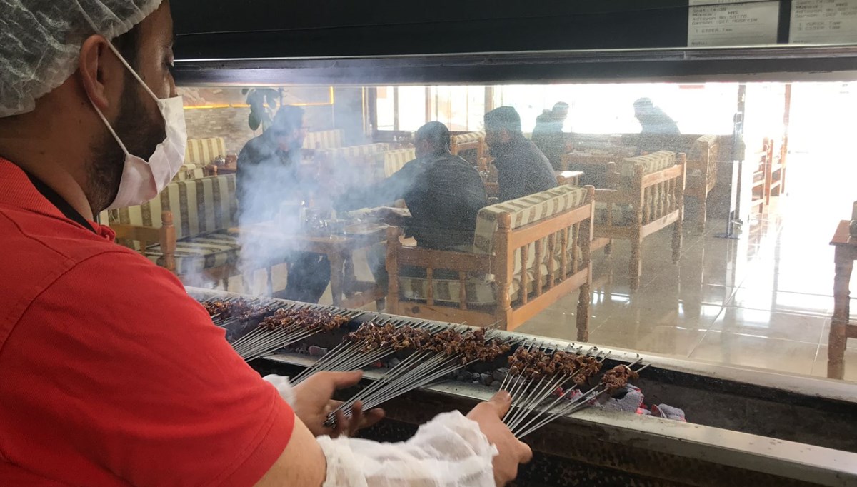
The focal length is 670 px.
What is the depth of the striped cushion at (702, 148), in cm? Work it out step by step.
Edges: (686, 153), (717, 153)
Real span ≈ 13.5 cm
Span in the image = 717 - 686 = 31 px
Distance from the camera = focal length · real span / span in the image = 670 · 13.5 / 31 = 291.8 cm
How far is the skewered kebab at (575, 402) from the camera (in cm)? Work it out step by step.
Edges: (504, 421), (640, 358)
Real span ≈ 42.7 cm
Span in the image = √((640 - 504)² + (421 - 358)²) = 150 px
Distance from the camera = focal length · real span / span in the image = 670 · 42.7 / 150 = 190.7 cm
